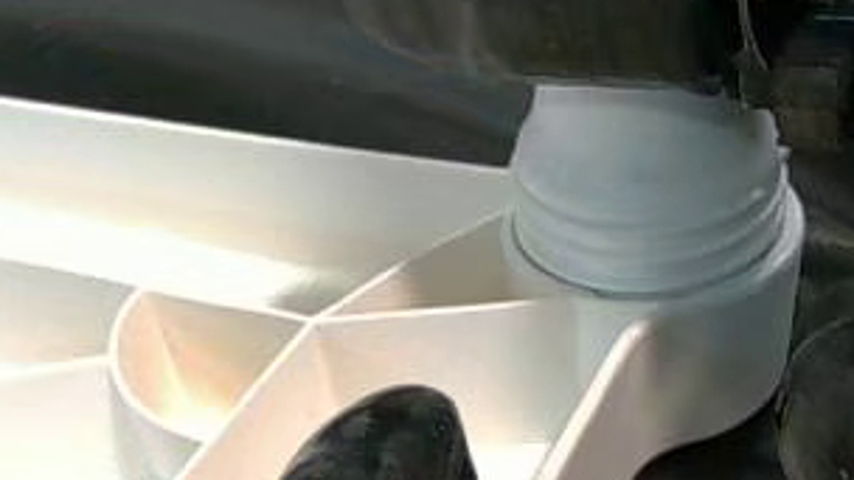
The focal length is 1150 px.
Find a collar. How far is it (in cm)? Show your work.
Position in the image: (650, 200)
Edges: (514, 190), (790, 197)
Apparent size = √((790 − 514)² + (197 − 190)²) = 276 px
True size ≈ 4.8 cm
Depth = focal length × true size / apparent size = 1150 × 4.8 / 276 = 20.0 cm
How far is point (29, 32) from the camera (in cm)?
34.8
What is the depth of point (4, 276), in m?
0.229
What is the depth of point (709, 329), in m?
0.196
